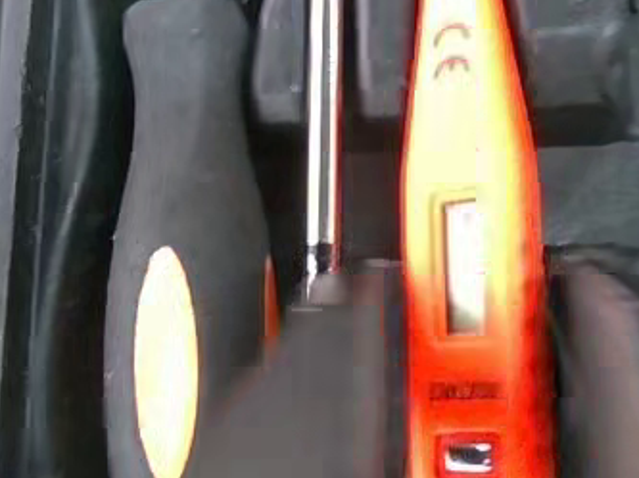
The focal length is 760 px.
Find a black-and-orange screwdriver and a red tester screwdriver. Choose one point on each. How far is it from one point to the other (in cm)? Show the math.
Black-and-orange screwdriver: pixel (173, 265), depth ~ 9.8 cm
Red tester screwdriver: pixel (471, 265), depth ~ 9.2 cm
Difference across the image ~ 3.8 cm
Depth difference = 9.8 - 9.2 = 0.6 cm
Straight-line distance = sqrt(difference across the image**2 + depth difference**2) = sqrt(3.8**2 + 0.6**2) = 3.8 cm
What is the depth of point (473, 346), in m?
0.091
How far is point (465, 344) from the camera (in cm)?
9.1
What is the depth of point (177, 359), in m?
0.095
